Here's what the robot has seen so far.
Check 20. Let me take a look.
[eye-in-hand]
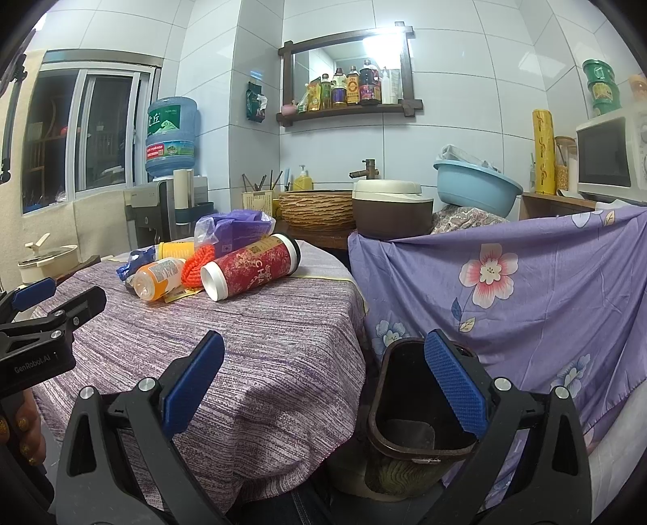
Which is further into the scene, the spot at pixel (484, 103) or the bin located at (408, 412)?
The spot at pixel (484, 103).

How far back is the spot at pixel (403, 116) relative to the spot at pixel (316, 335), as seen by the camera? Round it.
About 70 centimeters.

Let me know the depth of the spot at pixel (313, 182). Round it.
About 129 centimeters.

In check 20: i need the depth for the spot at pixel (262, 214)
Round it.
About 53 centimeters.

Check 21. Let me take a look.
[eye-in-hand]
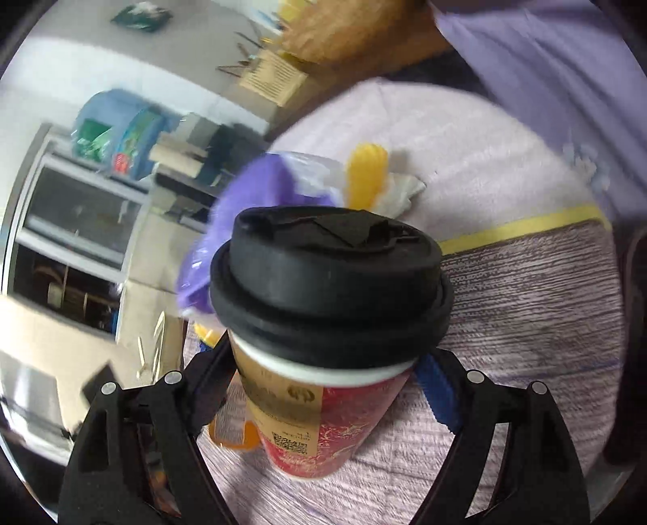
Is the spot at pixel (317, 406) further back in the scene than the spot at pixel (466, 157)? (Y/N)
N.

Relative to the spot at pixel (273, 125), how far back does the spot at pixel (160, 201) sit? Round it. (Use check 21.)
About 14 centimeters.

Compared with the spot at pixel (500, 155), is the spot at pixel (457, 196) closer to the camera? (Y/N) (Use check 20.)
Y.

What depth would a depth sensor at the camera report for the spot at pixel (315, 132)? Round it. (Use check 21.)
About 37 centimeters.

